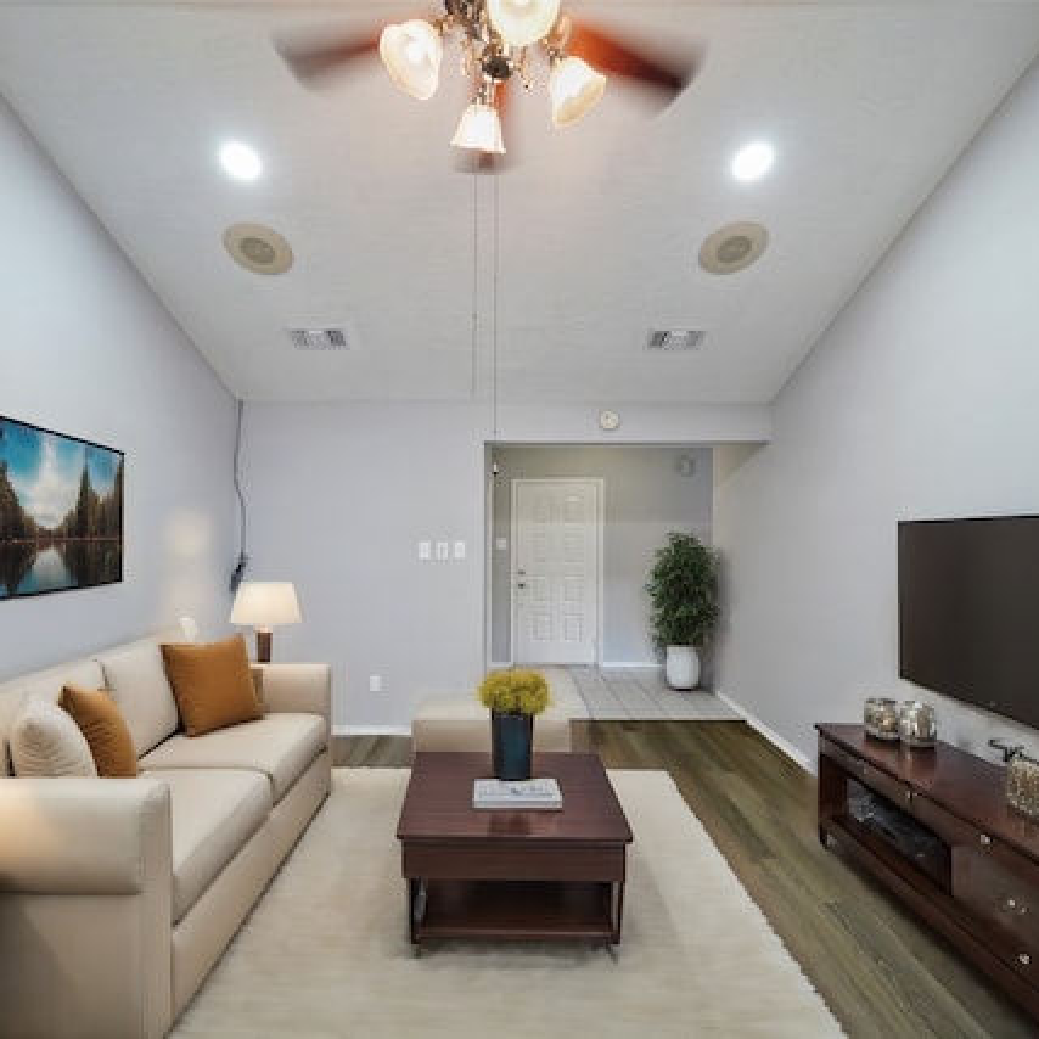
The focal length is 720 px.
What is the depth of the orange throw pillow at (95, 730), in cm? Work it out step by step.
Edges: (74, 683), (127, 778)
Physical span ≈ 36.1 cm
Apparent span = sqrt((127 - 74)^2 + (778 - 683)^2) = 109 px
Distance from the camera = focal length * physical span / apparent span = 720 * 36.1 / 109 = 238.5 cm
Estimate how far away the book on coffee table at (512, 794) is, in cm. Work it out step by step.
Edges: (472, 794), (562, 794)
Physical span ≈ 30.7 cm
Apparent span = 562 - 472 = 90 px
Distance from the camera = focal length * physical span / apparent span = 720 * 30.7 / 90 = 245.6 cm
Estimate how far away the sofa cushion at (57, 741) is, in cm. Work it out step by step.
Edges: (8, 749), (90, 749)
Physical span ≈ 24.0 cm
Apparent span = 90 - 8 = 82 px
Distance from the camera = focal length * physical span / apparent span = 720 * 24.0 / 82 = 210.7 cm
